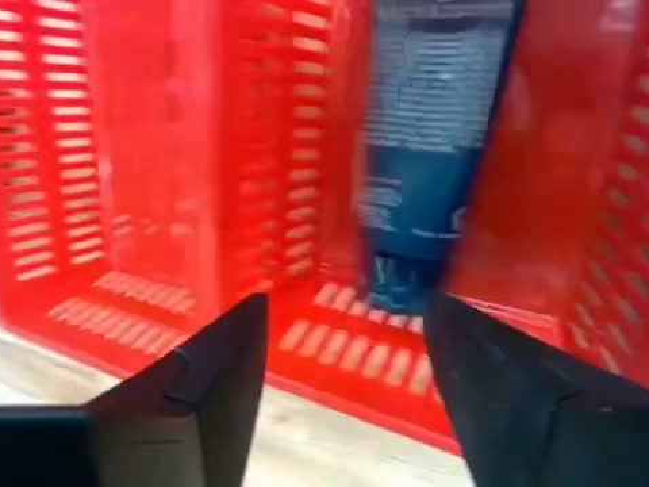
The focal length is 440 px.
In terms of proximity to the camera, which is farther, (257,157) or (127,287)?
(127,287)

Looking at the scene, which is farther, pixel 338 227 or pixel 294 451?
pixel 294 451

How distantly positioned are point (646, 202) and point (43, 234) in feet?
0.72

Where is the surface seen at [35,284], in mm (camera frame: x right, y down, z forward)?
(-130, 19, 194)

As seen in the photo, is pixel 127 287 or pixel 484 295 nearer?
pixel 484 295

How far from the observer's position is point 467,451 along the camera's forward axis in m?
0.09

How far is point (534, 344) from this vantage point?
76 millimetres

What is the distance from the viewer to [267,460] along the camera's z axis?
9.09 inches

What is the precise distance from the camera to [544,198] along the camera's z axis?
13.8cm

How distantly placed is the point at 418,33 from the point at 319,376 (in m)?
0.11

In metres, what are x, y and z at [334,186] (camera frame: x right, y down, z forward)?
(0.004, -0.021, 0.164)

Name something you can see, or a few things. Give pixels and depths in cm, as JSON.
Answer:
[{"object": "dark blue packet", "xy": [430, 150], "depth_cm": 13.1}]

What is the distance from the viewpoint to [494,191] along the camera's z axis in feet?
0.47

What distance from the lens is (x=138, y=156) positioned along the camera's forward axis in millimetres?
202

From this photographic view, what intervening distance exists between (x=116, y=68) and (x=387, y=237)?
0.481 feet

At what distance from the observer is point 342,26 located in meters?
0.14

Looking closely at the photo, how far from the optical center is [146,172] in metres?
0.20

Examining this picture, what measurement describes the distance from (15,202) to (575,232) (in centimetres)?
21.1
